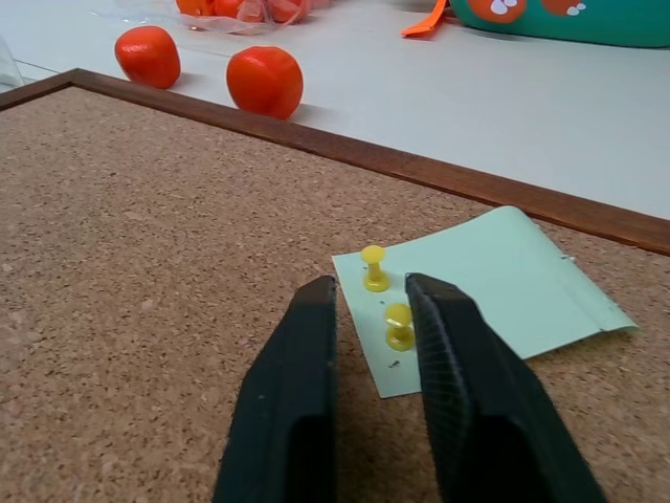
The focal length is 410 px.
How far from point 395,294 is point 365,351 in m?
0.021

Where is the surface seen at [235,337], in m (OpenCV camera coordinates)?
(-0.025, 0.023, 0.109)

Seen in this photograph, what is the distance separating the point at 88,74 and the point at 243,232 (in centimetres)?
19.7

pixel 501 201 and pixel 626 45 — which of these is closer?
pixel 501 201

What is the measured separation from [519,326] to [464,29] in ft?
1.147

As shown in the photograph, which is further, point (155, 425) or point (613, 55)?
point (613, 55)

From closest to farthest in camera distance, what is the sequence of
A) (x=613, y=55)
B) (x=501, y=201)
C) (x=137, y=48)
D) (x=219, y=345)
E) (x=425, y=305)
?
(x=425, y=305), (x=219, y=345), (x=501, y=201), (x=137, y=48), (x=613, y=55)

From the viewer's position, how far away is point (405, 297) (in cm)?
11.9

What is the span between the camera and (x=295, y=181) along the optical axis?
0.166 meters

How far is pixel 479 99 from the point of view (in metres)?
0.254

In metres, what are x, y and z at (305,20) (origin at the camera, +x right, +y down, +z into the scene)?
(-0.025, -0.226, 0.402)

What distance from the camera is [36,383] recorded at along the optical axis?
100 mm

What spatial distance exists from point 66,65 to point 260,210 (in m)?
0.265

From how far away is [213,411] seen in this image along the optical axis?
0.310ft

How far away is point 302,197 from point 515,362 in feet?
0.349

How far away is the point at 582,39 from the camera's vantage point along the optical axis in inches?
13.19

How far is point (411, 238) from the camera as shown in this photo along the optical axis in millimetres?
139

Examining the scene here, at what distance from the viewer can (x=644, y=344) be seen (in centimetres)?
10.6

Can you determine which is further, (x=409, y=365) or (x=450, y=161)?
(x=450, y=161)

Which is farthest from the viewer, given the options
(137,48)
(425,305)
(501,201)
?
(137,48)

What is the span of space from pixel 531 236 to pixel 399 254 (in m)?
0.045

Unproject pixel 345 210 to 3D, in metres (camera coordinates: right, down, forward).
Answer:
(0.006, -0.015, 0.151)

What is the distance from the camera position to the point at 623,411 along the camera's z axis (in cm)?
9.3
